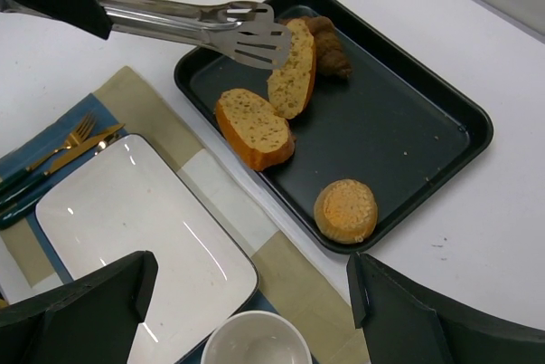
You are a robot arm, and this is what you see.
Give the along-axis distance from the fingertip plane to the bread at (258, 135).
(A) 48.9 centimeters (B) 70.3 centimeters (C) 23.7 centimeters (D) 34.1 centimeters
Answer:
C
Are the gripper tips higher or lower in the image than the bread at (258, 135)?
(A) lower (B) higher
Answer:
A
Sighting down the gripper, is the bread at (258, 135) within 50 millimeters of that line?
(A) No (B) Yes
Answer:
A
